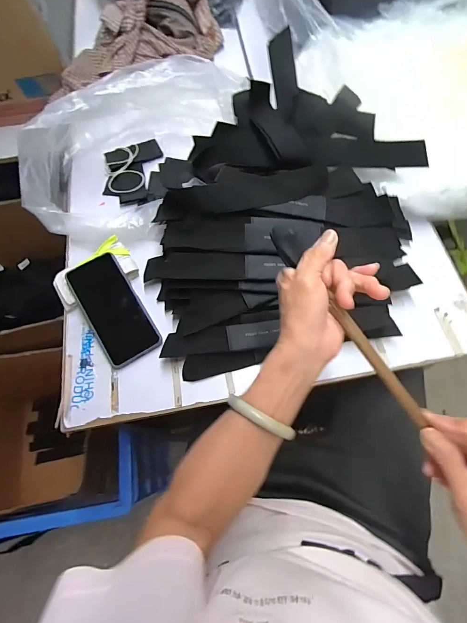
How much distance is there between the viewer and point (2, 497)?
3.342 ft

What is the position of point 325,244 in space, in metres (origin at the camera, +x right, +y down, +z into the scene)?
(0.084, -0.062, 0.307)

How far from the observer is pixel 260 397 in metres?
0.31

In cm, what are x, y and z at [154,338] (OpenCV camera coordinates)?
(-11.4, 3.8, 48.6)

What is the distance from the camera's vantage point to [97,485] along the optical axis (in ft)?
2.46

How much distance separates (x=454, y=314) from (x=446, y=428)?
26.2 centimetres

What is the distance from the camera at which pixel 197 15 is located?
0.71 m

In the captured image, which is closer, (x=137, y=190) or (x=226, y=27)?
(x=137, y=190)

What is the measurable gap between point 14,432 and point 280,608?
1.08 metres

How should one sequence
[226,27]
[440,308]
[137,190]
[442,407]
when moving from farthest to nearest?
[442,407] > [226,27] > [137,190] > [440,308]

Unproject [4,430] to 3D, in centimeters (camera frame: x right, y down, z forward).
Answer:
(-66.7, 34.2, 98.9)

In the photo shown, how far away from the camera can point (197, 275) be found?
458 mm

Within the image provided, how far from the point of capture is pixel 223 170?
0.51 metres

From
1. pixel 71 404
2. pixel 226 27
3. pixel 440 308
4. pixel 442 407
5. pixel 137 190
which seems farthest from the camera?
pixel 442 407

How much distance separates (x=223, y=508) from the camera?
0.30 meters

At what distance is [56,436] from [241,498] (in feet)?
3.17

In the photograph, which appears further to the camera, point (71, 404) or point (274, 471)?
point (274, 471)

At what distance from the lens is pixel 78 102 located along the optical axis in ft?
1.65

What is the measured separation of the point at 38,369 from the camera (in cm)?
108.4

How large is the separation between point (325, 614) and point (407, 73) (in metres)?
0.64

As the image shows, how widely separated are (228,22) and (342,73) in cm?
43.9

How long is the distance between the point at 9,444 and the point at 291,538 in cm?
99.1
